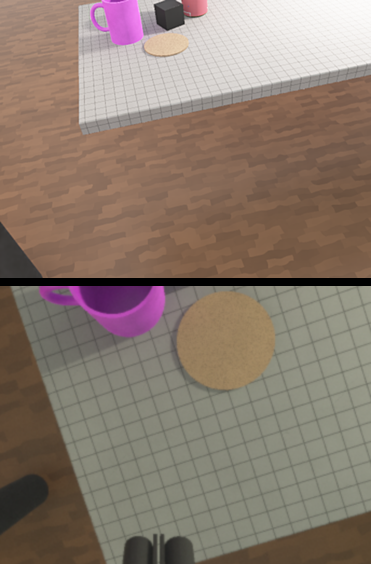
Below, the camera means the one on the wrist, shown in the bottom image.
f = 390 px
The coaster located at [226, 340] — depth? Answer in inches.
The depth is 16.2 inches.

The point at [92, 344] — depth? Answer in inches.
The depth is 16.3 inches.

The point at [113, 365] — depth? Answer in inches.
The depth is 16.3 inches.

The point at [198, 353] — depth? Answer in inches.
The depth is 16.2 inches.

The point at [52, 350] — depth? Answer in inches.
The depth is 16.2 inches.

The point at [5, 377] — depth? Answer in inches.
The depth is 39.8 inches.

